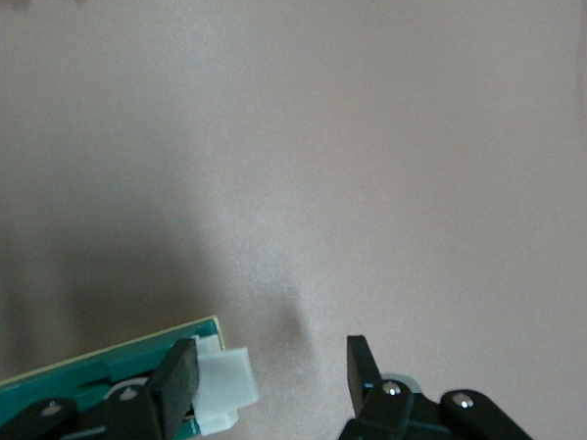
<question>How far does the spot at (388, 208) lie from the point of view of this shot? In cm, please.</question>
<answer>24.8 centimeters</answer>
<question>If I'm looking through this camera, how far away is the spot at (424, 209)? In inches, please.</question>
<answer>10.0 inches</answer>
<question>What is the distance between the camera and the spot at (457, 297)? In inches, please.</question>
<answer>9.8 inches</answer>
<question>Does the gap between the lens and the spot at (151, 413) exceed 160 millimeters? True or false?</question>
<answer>False</answer>
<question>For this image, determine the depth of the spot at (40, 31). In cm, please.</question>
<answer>21.8 centimeters</answer>
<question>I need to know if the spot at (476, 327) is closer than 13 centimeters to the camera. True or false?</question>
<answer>False</answer>
